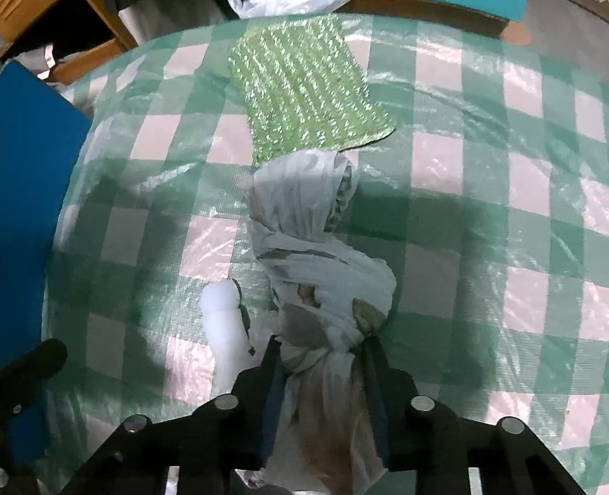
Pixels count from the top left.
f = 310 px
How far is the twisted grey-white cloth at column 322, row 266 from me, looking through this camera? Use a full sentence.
Along the camera's viewing axis, the twisted grey-white cloth at column 322, row 266 is 11.9 centimetres out.
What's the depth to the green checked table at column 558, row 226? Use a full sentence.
The estimated depth of the green checked table at column 558, row 226 from the camera is 13.3 centimetres.
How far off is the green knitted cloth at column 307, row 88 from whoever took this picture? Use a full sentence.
Relative to the camera, the green knitted cloth at column 307, row 88 sits at a depth of 15.8 centimetres.
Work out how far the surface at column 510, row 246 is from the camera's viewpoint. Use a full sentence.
The surface at column 510, row 246 lies at roughly 13.9 centimetres from the camera.
